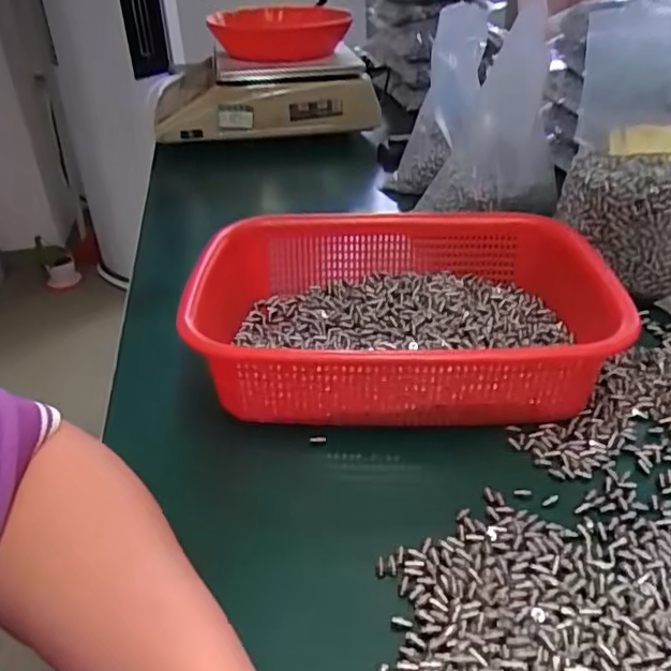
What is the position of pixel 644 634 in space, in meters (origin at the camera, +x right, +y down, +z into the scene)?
(0.141, 0.136, 0.294)

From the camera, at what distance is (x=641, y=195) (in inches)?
19.45

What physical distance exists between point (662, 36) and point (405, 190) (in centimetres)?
33.1

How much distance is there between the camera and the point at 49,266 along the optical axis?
8.470 ft

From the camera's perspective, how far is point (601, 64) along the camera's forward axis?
588 millimetres

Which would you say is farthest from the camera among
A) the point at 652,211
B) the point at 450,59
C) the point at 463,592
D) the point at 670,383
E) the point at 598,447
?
the point at 450,59

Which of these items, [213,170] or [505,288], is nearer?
[505,288]

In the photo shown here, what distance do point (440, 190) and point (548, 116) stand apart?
263 millimetres

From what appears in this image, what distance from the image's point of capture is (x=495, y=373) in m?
0.383

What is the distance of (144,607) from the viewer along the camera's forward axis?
0.782 ft

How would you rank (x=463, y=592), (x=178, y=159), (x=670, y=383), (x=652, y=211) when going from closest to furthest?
(x=463, y=592)
(x=670, y=383)
(x=652, y=211)
(x=178, y=159)

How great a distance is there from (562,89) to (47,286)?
234.5 centimetres

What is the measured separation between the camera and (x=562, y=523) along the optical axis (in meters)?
0.351

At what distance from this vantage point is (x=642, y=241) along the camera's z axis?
507mm

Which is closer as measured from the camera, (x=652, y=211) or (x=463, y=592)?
(x=463, y=592)

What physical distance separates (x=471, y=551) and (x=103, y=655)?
0.186 m

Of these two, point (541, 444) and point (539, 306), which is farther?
point (539, 306)

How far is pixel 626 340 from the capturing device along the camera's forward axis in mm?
380

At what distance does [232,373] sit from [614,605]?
0.244 meters

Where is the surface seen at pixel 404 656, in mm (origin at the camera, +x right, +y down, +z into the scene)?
(31, 144, 290)

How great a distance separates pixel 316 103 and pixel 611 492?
830mm

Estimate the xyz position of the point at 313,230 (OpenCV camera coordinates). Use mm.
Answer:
(-19, -91, 563)

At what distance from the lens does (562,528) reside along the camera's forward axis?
1.136ft
